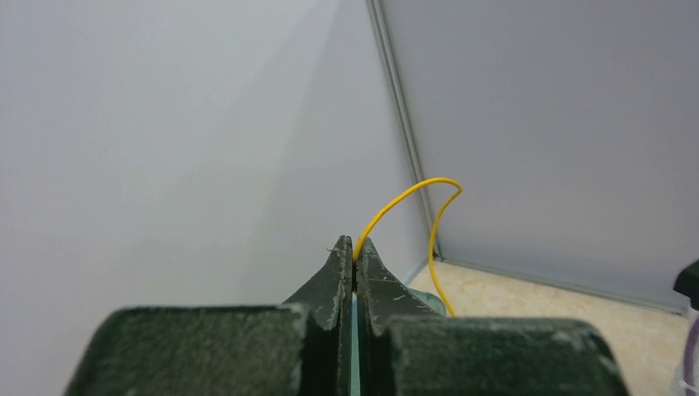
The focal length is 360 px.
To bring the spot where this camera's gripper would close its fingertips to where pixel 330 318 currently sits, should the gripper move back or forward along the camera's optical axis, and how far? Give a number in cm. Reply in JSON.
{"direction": "back", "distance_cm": 8.1}

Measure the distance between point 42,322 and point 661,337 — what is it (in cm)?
110.4

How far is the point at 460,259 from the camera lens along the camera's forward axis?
1.188 metres

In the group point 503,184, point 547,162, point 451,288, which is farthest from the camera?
point 451,288

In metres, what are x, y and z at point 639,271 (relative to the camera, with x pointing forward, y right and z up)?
(0.829, 0.669, -0.174)

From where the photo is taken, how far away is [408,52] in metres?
0.960

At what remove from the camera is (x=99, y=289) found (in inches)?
22.08

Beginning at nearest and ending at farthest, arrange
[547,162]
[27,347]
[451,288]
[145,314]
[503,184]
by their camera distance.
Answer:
[145,314], [27,347], [547,162], [503,184], [451,288]

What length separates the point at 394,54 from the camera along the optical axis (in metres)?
0.990

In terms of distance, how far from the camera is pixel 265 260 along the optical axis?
77.5 centimetres

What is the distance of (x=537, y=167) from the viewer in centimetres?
87.4

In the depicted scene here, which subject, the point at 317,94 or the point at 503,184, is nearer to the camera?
the point at 317,94

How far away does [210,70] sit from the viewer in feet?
2.171

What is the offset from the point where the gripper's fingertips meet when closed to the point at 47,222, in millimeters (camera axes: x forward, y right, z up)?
(362, -447, -16)

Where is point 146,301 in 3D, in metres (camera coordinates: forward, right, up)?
(0.611, -0.362, -0.179)

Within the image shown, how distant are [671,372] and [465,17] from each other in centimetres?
82.9

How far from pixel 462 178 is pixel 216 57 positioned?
71.4 centimetres

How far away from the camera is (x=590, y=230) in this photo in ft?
2.819

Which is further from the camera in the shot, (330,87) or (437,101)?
(437,101)

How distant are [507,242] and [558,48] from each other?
1.765ft

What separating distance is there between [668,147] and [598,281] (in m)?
0.382

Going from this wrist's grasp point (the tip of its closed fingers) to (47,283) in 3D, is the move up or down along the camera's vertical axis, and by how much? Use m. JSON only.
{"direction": "down", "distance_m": 0.106}

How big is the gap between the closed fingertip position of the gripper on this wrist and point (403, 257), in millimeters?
1008

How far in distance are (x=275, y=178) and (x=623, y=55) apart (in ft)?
2.383

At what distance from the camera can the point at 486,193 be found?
1.006m

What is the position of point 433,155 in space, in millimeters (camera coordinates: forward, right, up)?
(1066, 233, 127)

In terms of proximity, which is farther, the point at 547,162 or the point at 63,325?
the point at 547,162
